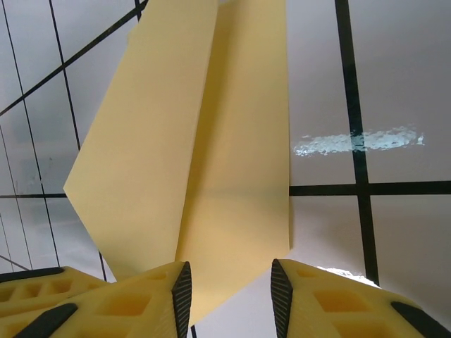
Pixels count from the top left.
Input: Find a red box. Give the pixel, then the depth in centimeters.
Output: I can't see the red box here.
Input: How should the jaws travel relative to themselves to get to the paper at [211, 162]? Reply in plain English.
Output: 0.9 cm to the left, 1.8 cm up and 5.1 cm forward in the gripper frame.
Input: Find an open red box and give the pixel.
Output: I can't find the open red box in this picture.
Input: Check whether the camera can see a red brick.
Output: No
